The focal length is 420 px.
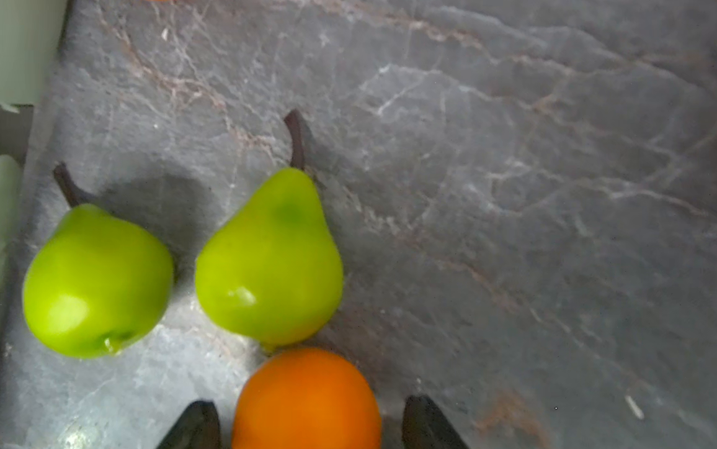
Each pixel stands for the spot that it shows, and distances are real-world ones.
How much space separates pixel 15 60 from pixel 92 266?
0.048 m

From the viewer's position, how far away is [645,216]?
0.316ft

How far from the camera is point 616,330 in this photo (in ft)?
0.334

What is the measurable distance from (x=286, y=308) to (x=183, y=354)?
1.96 inches

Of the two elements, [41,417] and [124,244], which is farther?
[41,417]

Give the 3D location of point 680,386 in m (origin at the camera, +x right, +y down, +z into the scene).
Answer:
(0.069, 0.032, 0.103)

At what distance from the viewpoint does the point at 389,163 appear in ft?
0.323

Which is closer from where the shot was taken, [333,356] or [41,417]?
[333,356]

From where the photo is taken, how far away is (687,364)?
0.102m

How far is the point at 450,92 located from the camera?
0.094 m

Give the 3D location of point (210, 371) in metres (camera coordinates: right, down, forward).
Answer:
(-0.041, 0.037, 0.114)

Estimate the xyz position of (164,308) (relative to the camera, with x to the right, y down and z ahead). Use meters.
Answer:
(-0.048, 0.019, 0.099)

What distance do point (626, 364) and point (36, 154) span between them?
155 mm

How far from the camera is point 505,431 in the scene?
0.109 meters

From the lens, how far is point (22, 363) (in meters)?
0.120

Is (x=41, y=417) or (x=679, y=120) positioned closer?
(x=679, y=120)

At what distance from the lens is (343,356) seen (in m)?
0.109

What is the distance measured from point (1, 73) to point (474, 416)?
13.3cm

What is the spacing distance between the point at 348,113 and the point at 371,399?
0.198 feet

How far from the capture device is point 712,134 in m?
0.092
